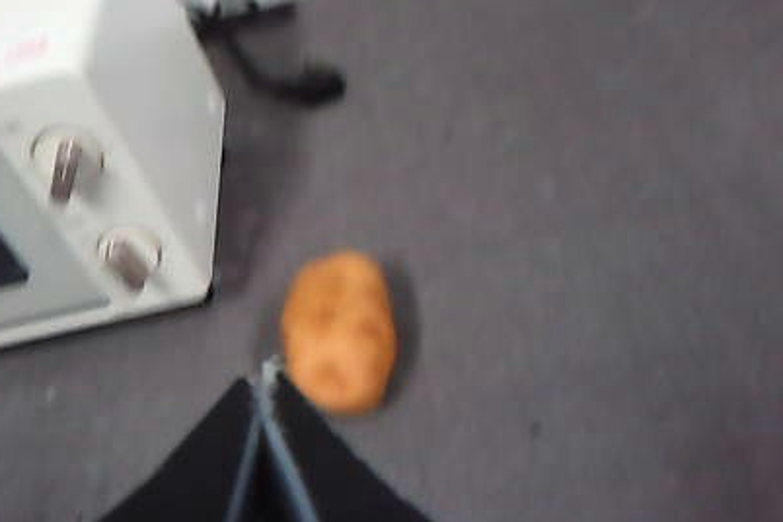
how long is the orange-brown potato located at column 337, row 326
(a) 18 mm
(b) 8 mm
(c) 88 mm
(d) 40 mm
(c) 88 mm
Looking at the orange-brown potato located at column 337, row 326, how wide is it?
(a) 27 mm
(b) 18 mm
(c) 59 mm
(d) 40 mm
(c) 59 mm
